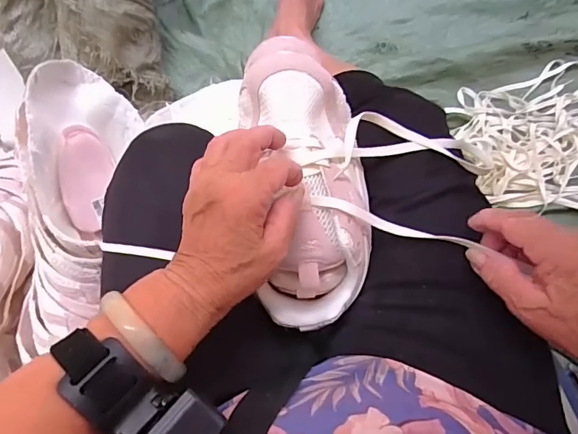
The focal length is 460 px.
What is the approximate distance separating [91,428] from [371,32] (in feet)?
2.280

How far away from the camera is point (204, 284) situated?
27.0 cm

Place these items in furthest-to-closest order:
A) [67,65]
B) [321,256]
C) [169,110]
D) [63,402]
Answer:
[169,110]
[67,65]
[321,256]
[63,402]

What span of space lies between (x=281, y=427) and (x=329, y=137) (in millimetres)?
220

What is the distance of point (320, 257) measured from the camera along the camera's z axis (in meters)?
0.349

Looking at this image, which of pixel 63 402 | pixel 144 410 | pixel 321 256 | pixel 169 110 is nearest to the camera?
pixel 63 402

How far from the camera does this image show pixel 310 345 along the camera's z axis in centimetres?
39.9

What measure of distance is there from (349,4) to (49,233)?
57.8 cm

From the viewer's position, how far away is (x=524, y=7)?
722 millimetres

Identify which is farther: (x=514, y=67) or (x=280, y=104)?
(x=514, y=67)

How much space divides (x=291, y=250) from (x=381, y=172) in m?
0.112

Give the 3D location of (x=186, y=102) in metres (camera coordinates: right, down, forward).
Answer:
(-0.147, -0.165, 0.658)

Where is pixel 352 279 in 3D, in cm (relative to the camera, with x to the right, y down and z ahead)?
(5.1, 5.0, 36.9)

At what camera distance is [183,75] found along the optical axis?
2.457 feet

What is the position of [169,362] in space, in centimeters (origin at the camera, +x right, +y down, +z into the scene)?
(-6.7, 8.1, 25.6)

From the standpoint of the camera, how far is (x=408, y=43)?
736mm

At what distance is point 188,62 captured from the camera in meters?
0.741

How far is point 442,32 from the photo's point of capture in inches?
29.05

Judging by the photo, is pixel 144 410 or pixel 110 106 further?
pixel 110 106

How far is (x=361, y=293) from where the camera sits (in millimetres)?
384

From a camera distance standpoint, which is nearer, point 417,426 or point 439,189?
point 417,426

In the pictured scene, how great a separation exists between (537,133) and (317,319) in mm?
527

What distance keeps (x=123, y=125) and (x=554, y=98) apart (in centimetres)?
63.2
